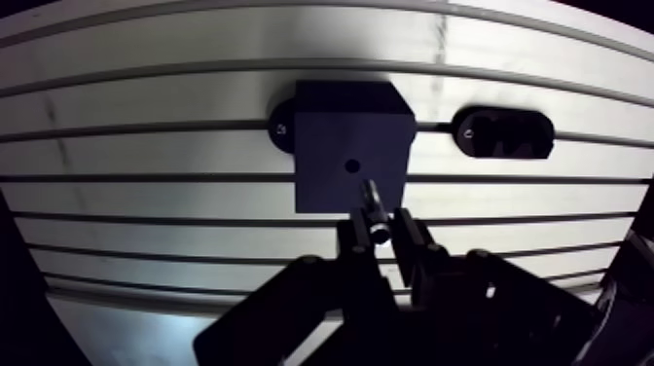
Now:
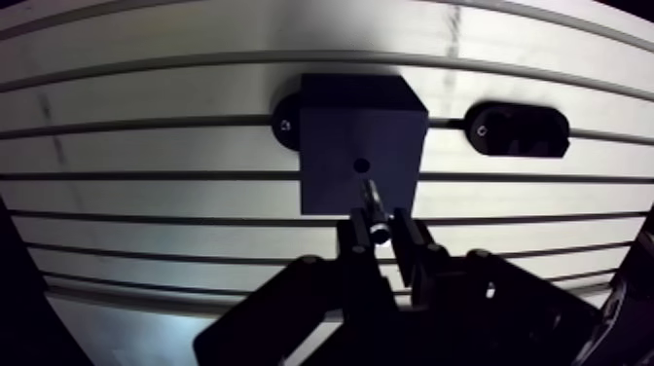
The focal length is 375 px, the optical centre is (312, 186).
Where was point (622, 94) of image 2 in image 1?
[606, 98]
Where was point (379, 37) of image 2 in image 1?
[369, 45]
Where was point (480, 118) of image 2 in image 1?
[466, 121]
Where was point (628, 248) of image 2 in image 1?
[617, 248]
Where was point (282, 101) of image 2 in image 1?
[278, 106]
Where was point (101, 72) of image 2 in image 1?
[106, 78]
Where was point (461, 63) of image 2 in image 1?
[448, 69]
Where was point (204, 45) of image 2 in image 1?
[205, 53]
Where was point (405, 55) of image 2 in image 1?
[394, 63]
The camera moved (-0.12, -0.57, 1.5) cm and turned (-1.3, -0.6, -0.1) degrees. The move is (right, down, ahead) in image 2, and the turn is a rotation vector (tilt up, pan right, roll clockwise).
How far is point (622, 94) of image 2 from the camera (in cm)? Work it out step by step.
Same point in image 1: (606, 98)
Lens distortion: too large to triangulate
Estimated depth ≈ 25.9 cm
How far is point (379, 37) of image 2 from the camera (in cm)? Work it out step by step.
Same point in image 1: (369, 45)
Lens distortion: too large to triangulate
Estimated depth ≈ 24.6 cm
